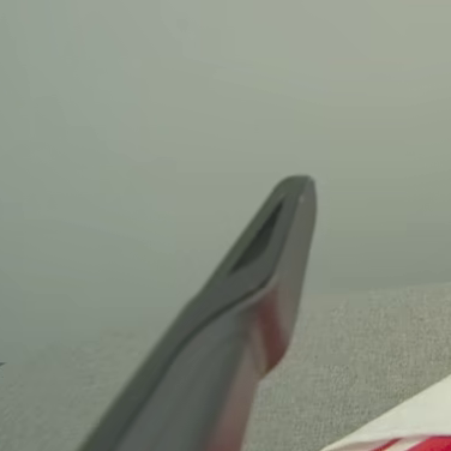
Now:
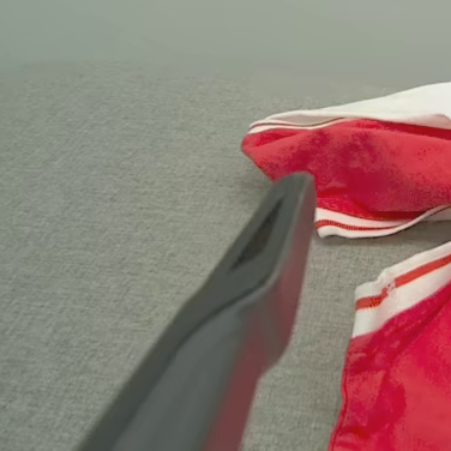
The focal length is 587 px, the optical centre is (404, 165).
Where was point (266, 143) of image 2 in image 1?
out of view
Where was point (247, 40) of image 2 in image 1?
hidden
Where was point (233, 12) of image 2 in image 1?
[253, 189]
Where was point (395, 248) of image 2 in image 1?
out of view
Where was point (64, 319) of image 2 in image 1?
out of view
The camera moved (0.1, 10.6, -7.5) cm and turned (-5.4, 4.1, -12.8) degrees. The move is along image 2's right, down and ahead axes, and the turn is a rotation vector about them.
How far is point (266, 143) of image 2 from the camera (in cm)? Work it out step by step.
Same point in image 1: out of view, so can't triangulate
Depth by eye ≈ 28.0 cm
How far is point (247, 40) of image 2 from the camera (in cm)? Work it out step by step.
Same point in image 1: hidden, so can't triangulate
Depth by eye ≈ 71.0 cm
